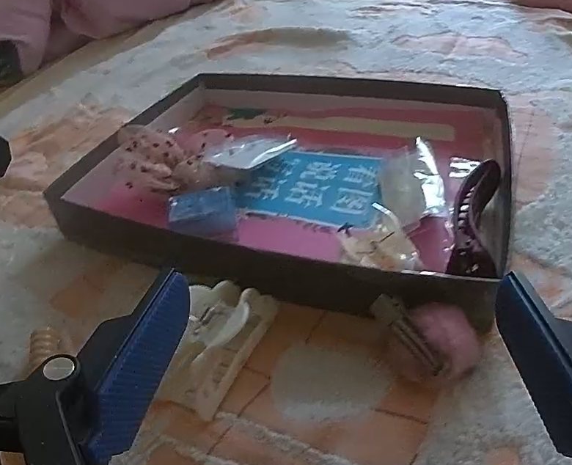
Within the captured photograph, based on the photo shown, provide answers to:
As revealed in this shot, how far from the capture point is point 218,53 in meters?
0.605

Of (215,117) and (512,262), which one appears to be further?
(215,117)

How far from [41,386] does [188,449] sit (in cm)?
12.4

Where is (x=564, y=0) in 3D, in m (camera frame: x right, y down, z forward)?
(0.464, -0.378, 0.575)

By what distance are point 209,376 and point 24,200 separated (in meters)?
0.272

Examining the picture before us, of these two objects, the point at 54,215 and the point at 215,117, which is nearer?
the point at 54,215

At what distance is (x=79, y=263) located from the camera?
286 mm

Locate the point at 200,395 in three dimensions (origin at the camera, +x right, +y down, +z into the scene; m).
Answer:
(-0.041, 0.077, 0.199)

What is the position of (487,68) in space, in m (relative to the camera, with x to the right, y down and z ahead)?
(0.230, -0.184, 0.454)

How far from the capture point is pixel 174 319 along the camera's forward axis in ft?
0.368

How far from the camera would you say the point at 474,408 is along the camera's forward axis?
174 mm

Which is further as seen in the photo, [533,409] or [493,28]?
[493,28]

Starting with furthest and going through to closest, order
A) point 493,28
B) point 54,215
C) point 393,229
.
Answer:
point 493,28, point 54,215, point 393,229

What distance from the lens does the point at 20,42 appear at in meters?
0.656

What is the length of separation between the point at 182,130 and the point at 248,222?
0.547 feet

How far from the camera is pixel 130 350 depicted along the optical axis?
0.089 metres

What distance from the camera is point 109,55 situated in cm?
67.6

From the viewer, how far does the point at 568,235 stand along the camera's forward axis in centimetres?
24.8

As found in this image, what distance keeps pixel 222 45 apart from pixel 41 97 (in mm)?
288

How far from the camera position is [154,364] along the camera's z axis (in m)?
0.099

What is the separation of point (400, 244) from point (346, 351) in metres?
0.060

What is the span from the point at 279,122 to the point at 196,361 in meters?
0.274

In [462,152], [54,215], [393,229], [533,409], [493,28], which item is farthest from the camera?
[493,28]
